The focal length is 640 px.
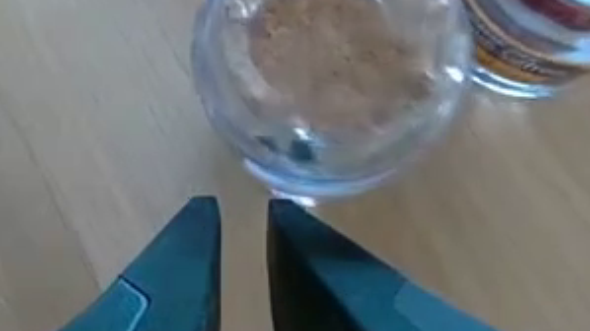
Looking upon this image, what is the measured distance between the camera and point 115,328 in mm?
61

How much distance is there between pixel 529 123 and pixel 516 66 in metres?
0.021

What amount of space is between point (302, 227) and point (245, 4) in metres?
0.034

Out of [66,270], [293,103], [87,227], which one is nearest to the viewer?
[293,103]

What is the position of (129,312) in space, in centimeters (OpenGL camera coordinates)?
(-1.7, -1.5, -6.5)

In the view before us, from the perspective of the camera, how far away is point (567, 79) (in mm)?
139

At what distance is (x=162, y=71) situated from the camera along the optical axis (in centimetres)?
14.4

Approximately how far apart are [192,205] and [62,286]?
0.330 ft

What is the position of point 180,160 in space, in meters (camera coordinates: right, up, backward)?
(-0.026, 0.001, -0.142)

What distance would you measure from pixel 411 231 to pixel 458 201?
0.039ft

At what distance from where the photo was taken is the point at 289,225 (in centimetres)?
9.4

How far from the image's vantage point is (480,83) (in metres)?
0.146

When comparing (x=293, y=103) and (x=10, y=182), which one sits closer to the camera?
(x=293, y=103)

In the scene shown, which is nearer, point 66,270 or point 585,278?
point 585,278

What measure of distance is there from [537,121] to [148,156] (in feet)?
0.276

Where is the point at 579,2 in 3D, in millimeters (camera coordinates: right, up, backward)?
(40, 24, -98)

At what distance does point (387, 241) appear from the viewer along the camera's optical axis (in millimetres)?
142

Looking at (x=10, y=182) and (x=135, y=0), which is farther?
(x=10, y=182)

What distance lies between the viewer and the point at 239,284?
14.0 cm

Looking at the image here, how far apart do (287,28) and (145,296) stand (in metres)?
0.046

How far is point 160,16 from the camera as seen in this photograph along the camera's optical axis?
0.145 meters

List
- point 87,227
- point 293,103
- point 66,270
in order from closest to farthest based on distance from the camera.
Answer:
point 293,103 < point 87,227 < point 66,270

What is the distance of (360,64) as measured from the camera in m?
0.095
